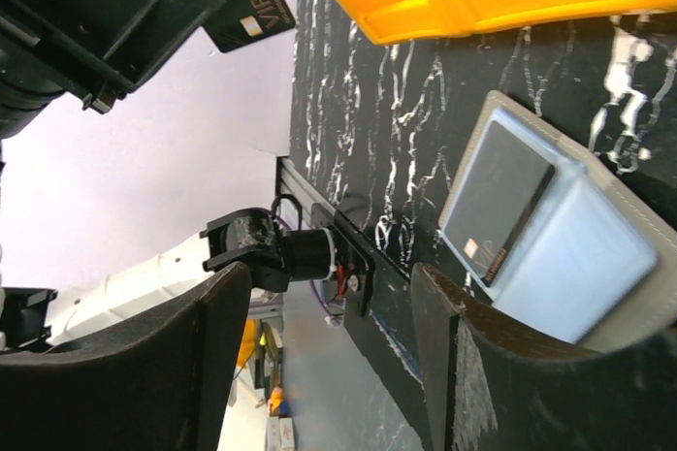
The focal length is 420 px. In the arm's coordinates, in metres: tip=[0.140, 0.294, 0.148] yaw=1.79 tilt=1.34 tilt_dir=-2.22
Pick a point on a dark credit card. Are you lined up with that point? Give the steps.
Dark credit card: pixel (253, 16)
Going straight down, the gripper lands at: (563, 256)
Error right in the image ~ -0.109 m
Error up in the image ~ 0.134 m
Image right, in the arm's axes = (cos(yaw), sin(yaw)) = (cos(1.79), sin(1.79)) = (-0.217, 0.976)
Image up, in the arm's axes = (-sin(yaw), cos(yaw)) = (-0.976, -0.217)
Move = error right * image right + error up * image up = -0.109 * (-0.217, 0.976) + 0.134 * (-0.976, -0.217) = (-0.107, -0.135) m
New position = tip + move = (0.140, 0.294) + (-0.107, -0.135) = (0.033, 0.159) m
Length of the move = sqrt((-0.107)**2 + (-0.135)**2) = 0.172 m
Lined up (within 0.02 m)? 0.172 >= 0.02, so no
